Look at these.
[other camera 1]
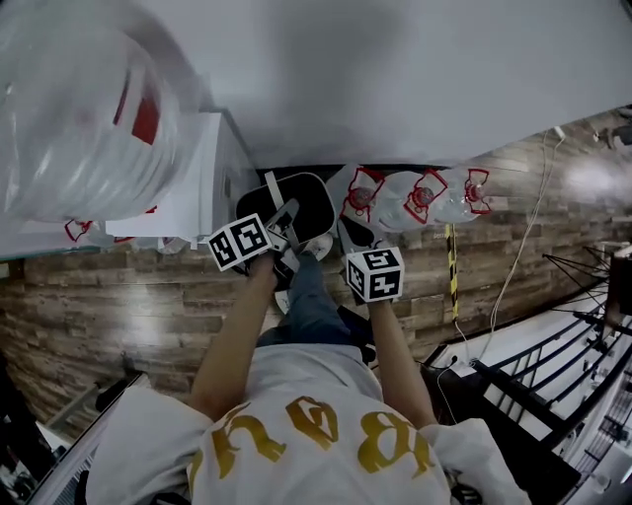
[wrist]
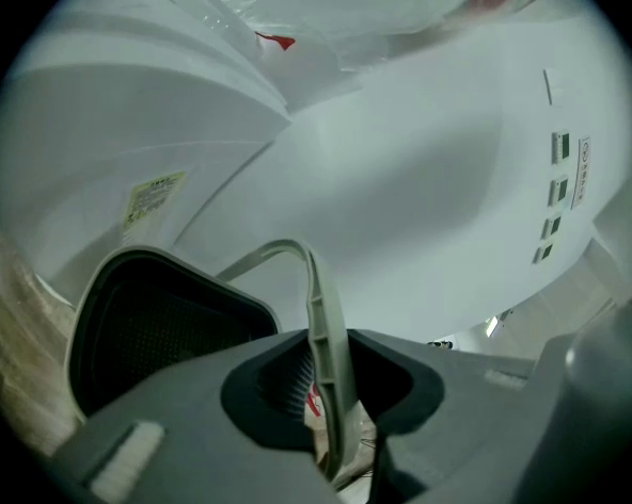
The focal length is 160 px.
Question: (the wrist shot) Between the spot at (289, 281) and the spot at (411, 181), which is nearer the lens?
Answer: The spot at (411, 181), it seems.

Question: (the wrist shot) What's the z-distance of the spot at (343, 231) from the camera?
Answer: Roughly 0.325 m.

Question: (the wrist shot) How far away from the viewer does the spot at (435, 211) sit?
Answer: Estimated at 0.271 m.

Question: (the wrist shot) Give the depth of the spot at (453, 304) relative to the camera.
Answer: 0.447 m or so.

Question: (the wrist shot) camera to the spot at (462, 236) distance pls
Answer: 0.292 m.

